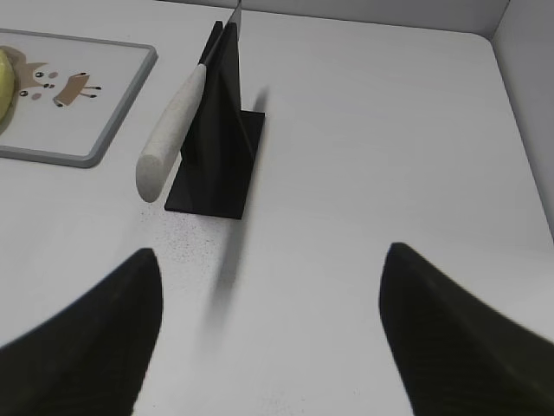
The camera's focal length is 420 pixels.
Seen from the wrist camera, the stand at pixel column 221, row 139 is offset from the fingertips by 47 mm left.
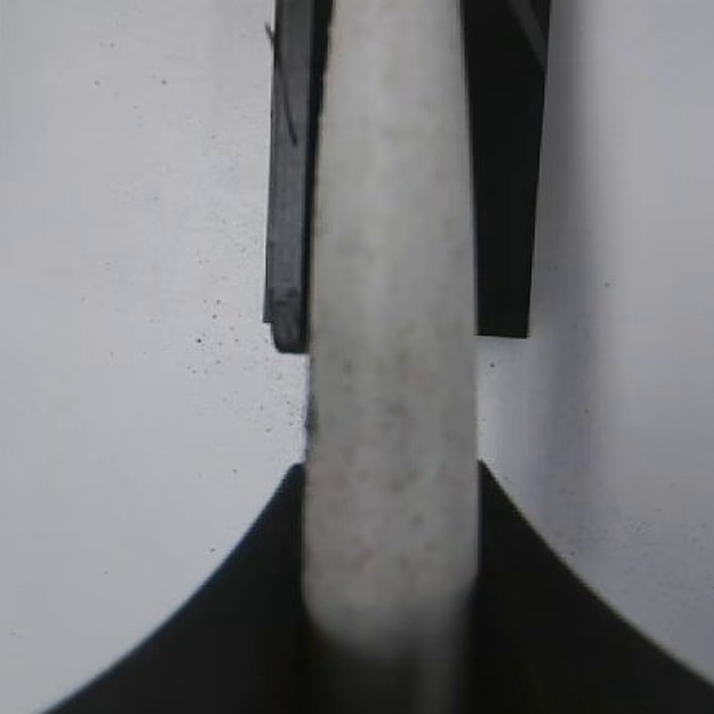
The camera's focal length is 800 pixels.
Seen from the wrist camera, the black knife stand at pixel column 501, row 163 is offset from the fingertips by 34 mm right.
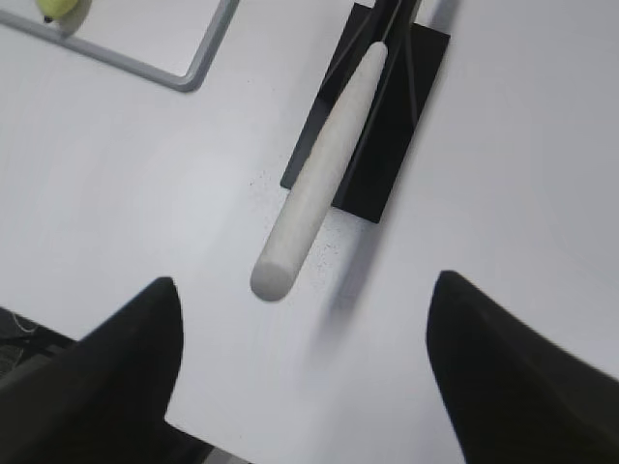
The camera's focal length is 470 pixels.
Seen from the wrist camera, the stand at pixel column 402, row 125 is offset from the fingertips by 75 mm right.
